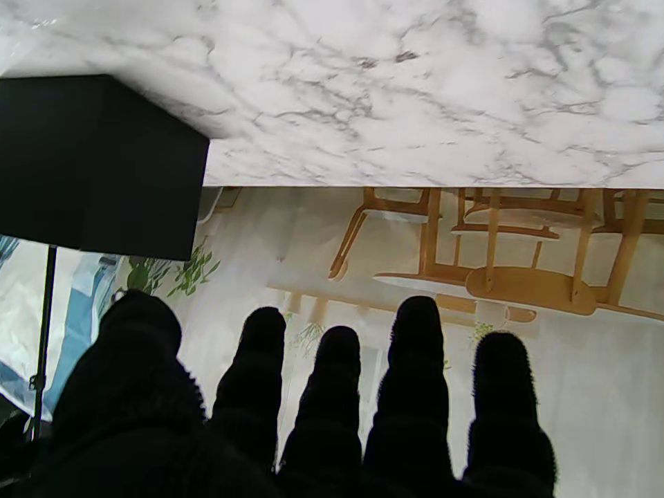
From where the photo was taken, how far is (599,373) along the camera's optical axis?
54.1 centimetres

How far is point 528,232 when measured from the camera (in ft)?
2.005

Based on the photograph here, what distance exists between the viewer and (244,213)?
0.869m

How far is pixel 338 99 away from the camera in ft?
0.957

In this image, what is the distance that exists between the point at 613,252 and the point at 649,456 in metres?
0.276

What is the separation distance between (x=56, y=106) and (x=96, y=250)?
13.8 cm

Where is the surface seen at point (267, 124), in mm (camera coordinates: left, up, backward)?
(62, 119, -364)

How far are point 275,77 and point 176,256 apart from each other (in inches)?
9.41

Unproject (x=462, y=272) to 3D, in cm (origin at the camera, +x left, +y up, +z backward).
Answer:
(-21.4, -4.0, -63.6)

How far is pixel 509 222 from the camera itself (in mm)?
622

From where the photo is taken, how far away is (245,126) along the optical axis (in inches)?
15.03

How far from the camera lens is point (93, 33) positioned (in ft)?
0.803

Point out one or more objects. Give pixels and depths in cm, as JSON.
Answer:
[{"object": "box", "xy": [92, 166], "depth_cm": 32.3}]

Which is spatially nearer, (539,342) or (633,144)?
(633,144)

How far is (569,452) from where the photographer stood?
52.8 centimetres

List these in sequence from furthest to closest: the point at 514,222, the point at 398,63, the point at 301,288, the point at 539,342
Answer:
the point at 301,288, the point at 514,222, the point at 539,342, the point at 398,63

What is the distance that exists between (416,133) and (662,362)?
488 millimetres

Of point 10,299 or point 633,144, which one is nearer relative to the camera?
point 633,144
